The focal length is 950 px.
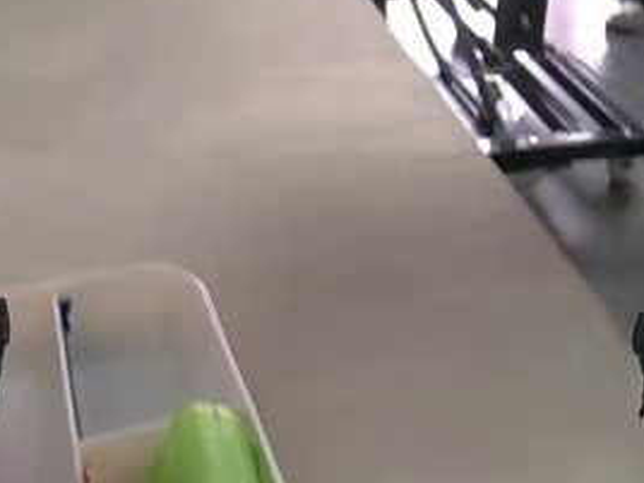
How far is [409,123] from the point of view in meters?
0.39

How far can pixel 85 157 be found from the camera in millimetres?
352

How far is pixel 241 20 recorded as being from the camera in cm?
48.7

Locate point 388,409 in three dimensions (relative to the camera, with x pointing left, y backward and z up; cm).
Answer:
(-1.6, -23.3, -4.2)

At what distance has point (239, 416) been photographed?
7.84 inches

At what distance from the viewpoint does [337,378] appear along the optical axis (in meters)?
0.24

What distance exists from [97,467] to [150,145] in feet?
0.60

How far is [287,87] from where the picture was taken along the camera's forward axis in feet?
1.35

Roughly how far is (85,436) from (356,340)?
80 mm

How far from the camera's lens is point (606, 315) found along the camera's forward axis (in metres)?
0.27

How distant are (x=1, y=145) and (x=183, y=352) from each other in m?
0.17

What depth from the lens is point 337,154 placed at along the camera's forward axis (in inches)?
14.04

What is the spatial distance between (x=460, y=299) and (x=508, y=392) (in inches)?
1.64

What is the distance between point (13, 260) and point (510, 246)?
0.16m

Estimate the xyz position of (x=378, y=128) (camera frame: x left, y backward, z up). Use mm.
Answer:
(-22, -379, 45)

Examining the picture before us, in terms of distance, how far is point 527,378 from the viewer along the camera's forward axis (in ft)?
0.81

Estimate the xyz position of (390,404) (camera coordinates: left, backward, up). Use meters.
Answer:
(-0.017, -0.234, -0.040)
